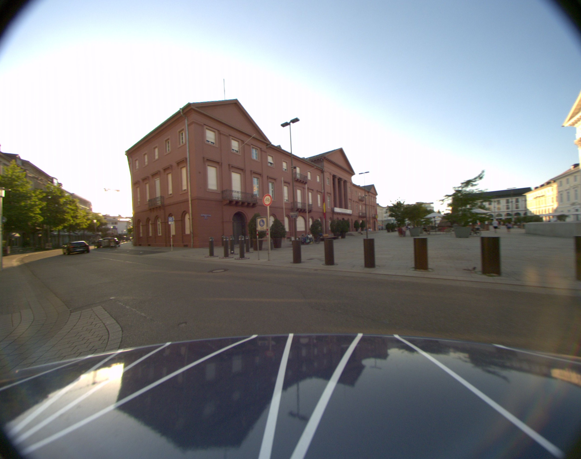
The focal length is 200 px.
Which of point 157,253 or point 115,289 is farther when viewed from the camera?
point 157,253

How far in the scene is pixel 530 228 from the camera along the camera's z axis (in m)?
23.8

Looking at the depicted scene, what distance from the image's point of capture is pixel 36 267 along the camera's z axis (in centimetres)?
1409

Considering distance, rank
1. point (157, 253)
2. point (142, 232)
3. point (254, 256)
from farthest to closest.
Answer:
point (142, 232), point (157, 253), point (254, 256)

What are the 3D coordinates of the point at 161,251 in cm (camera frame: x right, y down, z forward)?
(-1243, 192, 1950)

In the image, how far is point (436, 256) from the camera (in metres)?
9.68

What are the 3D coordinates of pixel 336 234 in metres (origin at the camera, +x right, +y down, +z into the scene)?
(6.55, 0.33, 29.87)

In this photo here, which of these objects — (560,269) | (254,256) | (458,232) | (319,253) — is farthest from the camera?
(458,232)

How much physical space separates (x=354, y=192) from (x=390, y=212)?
93.5 feet

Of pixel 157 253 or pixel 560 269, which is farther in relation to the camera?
pixel 157 253

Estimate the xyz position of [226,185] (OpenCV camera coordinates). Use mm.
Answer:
(-7461, -5216, 23259)

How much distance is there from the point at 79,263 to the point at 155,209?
11.9 meters

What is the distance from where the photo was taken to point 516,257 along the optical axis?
8709 mm

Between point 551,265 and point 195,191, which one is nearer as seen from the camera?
point 551,265

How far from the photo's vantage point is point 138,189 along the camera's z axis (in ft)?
95.3

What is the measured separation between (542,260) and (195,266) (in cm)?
1467

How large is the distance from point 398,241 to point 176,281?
20.0m

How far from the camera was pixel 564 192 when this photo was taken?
165ft

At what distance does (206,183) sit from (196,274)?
51.4ft

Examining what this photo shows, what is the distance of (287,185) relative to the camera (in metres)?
33.4

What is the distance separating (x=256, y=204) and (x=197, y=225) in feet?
25.8

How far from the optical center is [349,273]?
7120 mm

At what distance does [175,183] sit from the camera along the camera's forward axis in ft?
74.7
